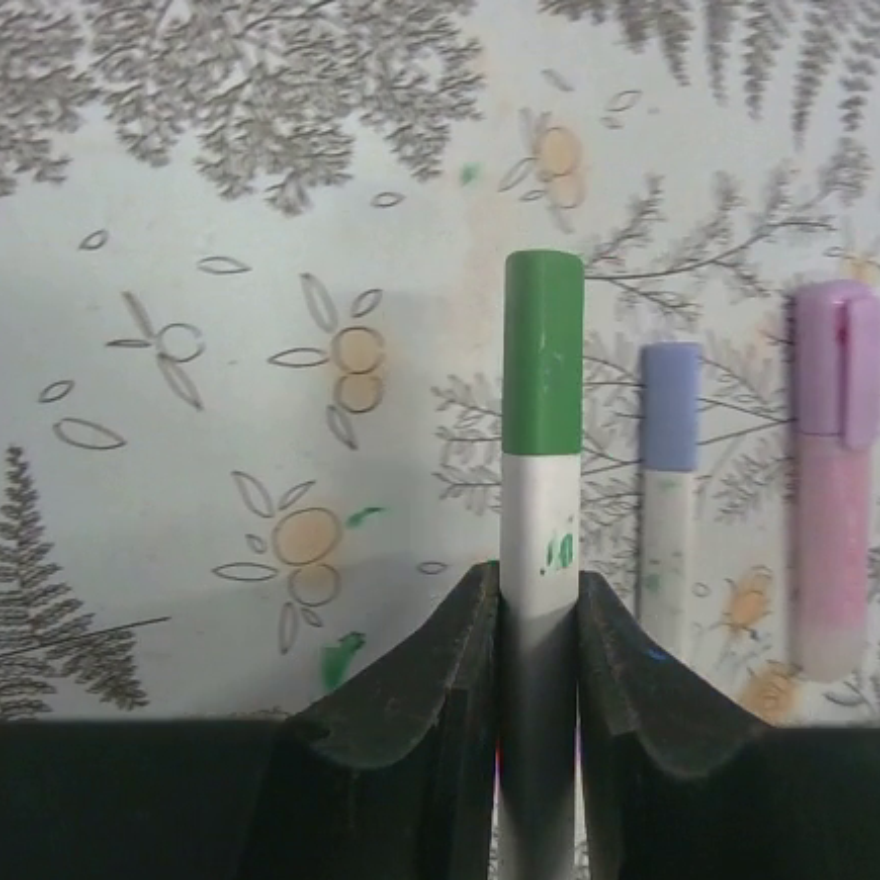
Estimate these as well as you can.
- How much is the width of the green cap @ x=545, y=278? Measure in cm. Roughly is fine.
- 1cm wide.
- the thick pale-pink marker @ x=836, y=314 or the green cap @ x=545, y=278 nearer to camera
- The green cap is the nearer one.
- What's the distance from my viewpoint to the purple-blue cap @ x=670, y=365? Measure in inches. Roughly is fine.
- The depth is 7in.
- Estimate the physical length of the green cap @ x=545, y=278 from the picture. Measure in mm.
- around 29mm
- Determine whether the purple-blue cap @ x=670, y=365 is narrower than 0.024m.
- yes
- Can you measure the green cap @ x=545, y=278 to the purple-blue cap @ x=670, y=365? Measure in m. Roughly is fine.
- It comes to 0.08m.
